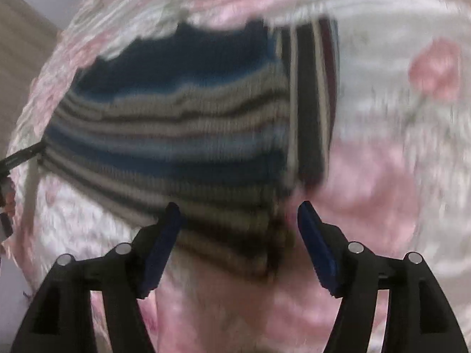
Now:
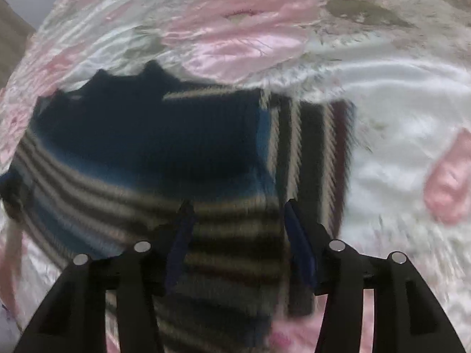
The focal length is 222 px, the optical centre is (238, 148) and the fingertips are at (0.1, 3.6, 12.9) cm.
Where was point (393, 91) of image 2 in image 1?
[372, 15]
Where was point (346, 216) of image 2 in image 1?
[340, 91]
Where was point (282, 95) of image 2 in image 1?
[283, 27]
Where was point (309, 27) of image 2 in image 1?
out of view
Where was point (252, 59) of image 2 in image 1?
[261, 10]
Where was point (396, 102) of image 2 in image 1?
[376, 22]
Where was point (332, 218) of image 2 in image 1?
[328, 97]
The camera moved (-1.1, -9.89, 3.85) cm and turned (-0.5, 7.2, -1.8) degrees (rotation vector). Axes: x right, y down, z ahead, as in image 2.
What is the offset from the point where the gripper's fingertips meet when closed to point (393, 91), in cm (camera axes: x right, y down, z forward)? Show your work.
Match in image 1: (372, 15)
Lens distortion: too large to triangulate
Estimated depth ~ 16.6 cm
Right of the camera ~ 14.7 cm
Down from the camera ~ -5.4 cm
Offset = (right, down, depth) - fingertips = (14.7, -5.4, 16.6) - (0.1, 3.6, 12.9) = (14.6, -9.0, 3.7) cm
Between the fingers? no
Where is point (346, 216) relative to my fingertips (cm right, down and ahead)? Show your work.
Match in image 1: (340, 91)
Lens distortion: too large to triangulate
Estimated depth ~ 15.0 cm
Right of the camera ~ 8.3 cm
Down from the camera ~ 5.3 cm
Offset = (right, down, depth) - fingertips = (8.3, 5.3, 15.0) - (0.1, 3.6, 12.9) = (8.2, 1.7, 2.1) cm
Between the fingers? no
